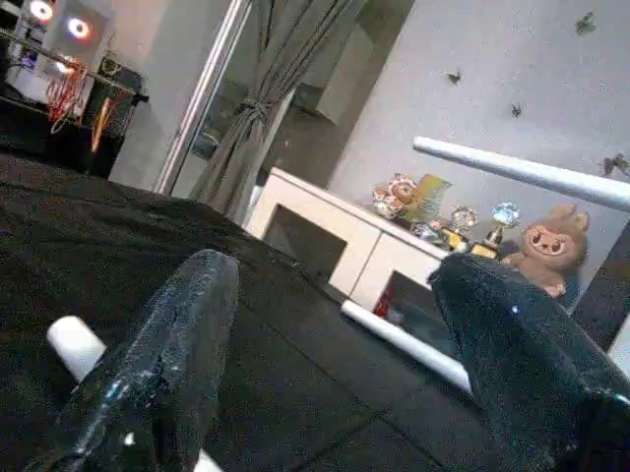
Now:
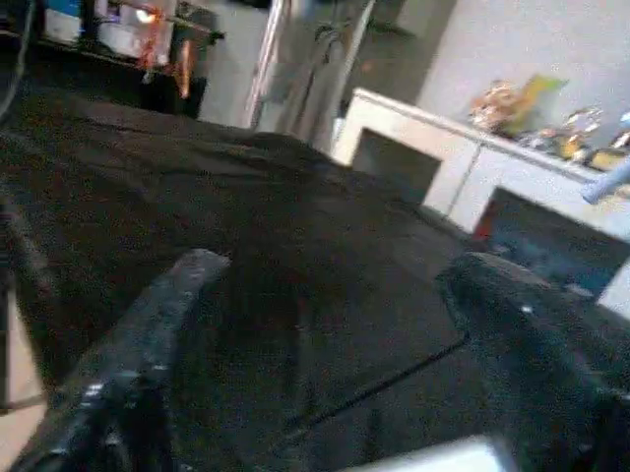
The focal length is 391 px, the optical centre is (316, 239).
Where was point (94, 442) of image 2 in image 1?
on the gripper
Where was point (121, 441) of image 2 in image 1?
on the gripper
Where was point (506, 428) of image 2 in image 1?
on the gripper
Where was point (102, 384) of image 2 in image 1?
on the gripper
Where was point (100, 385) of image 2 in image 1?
on the gripper
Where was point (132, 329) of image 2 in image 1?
on the gripper
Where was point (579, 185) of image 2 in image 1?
hidden
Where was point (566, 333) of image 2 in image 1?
on the gripper
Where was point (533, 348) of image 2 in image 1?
on the gripper
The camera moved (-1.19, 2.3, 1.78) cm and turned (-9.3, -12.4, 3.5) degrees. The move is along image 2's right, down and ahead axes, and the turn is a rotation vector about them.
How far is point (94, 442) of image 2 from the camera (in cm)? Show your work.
Same point in image 1: it moves with the camera, so can't triangulate
Depth by eye ≈ 5.3 cm
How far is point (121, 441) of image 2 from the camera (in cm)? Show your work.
Same point in image 1: it moves with the camera, so can't triangulate
Depth by eye ≈ 5.8 cm
